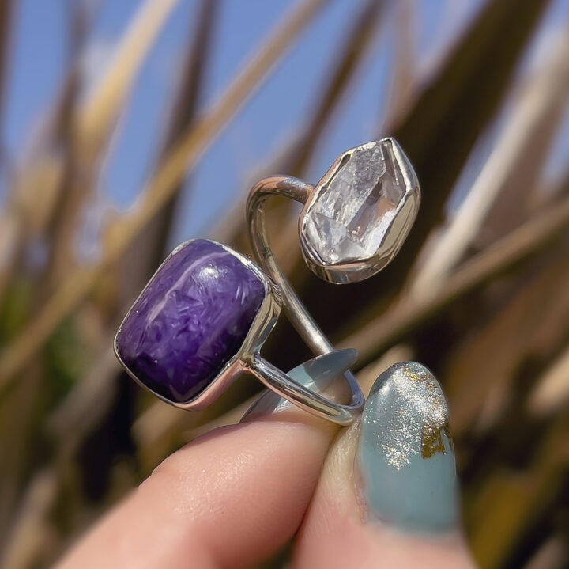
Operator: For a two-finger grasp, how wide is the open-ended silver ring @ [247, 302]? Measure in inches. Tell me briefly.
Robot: From the image, the width of the open-ended silver ring @ [247, 302] is estimated at 1 inch.
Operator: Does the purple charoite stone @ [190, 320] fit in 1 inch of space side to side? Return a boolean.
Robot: true
